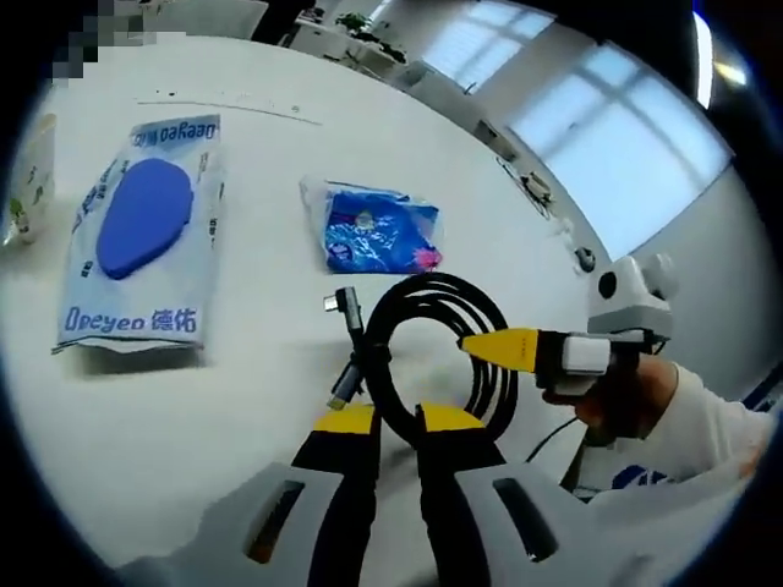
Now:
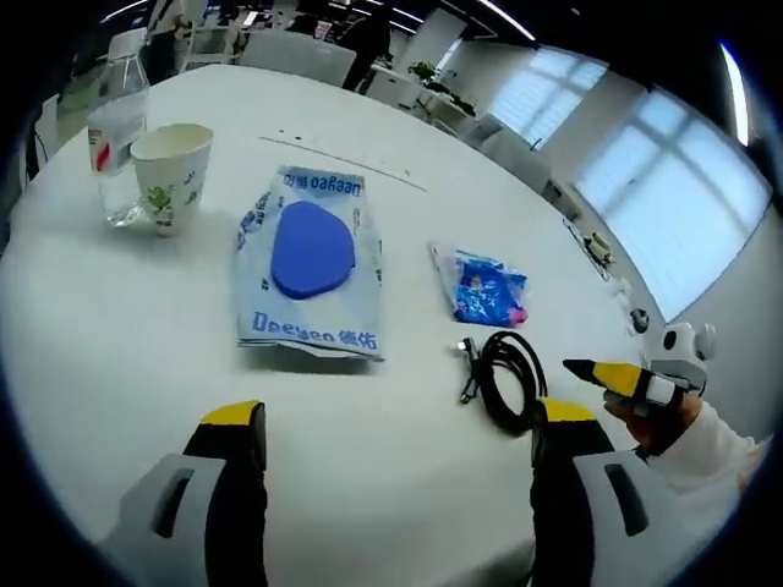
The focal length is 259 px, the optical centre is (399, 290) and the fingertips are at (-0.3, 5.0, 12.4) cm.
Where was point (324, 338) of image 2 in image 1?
[133, 326]
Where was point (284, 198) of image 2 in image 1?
[129, 161]
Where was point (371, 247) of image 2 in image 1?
[212, 194]
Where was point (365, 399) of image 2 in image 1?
[187, 400]
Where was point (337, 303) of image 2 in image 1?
[159, 275]
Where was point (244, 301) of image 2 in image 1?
[66, 297]
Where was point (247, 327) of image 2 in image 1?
[62, 328]
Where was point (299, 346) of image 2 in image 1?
[100, 343]
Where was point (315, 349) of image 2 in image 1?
[119, 343]
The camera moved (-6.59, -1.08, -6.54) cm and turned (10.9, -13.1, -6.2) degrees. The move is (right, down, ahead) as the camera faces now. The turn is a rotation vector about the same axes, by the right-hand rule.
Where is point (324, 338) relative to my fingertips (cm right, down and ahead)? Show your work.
In image 1: (133, 326)
Lens distortion: too large to triangulate
Depth ≈ 16.6 cm
Right of the camera ≈ -5.0 cm
Down from the camera ≈ 3.2 cm
From the fingertips = (right, down, depth) - fingertips = (-5.0, 3.2, 16.6) - (-0.3, 5.0, 12.4) = (-4.7, -1.8, 4.2) cm
Between the fingers? no
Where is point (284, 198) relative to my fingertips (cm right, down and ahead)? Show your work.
In image 1: (129, 161)
Lens distortion: too large to triangulate
Depth ≈ 23.2 cm
Right of the camera ≈ -11.6 cm
Down from the camera ≈ -9.3 cm
From the fingertips = (right, down, depth) - fingertips = (-11.6, -9.3, 23.2) - (-0.3, 5.0, 12.4) = (-11.3, -14.3, 10.8) cm
Between the fingers? no
